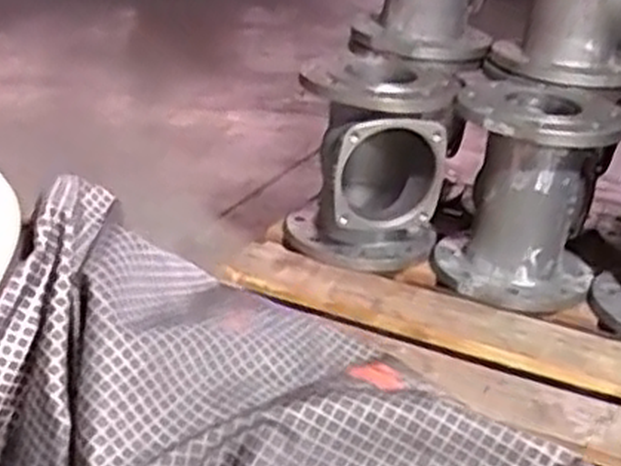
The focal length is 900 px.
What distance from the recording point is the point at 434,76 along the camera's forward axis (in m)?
1.231

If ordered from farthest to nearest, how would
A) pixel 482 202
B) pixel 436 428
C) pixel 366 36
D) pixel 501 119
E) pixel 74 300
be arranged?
pixel 366 36 → pixel 482 202 → pixel 501 119 → pixel 74 300 → pixel 436 428

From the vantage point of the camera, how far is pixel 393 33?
129.7 centimetres

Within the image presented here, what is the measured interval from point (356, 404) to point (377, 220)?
3.123 feet

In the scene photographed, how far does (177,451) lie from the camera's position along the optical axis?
0.236 m

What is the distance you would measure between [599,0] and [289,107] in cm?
105.4

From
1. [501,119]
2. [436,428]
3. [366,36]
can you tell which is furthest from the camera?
[366,36]

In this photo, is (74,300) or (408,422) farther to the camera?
(74,300)

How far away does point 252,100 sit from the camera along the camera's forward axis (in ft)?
7.454

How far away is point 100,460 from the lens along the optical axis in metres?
0.241

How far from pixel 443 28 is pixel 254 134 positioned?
84.2 centimetres

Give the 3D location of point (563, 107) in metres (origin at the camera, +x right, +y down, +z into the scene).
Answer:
(0.313, -0.155, 1.116)

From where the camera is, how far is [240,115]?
84.66 inches

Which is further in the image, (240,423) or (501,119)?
(501,119)

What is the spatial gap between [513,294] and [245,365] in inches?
36.29

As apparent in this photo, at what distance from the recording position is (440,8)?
4.218 ft

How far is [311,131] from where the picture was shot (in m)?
2.021

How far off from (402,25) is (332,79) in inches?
6.84

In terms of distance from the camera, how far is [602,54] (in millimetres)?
1227

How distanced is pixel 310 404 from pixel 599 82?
106.3cm

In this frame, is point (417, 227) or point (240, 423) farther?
point (417, 227)

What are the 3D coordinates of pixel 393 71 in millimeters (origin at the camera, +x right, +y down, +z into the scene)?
(114, -220, 1242)

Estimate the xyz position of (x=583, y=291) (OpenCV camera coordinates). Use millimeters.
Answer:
(354, 76, 1164)
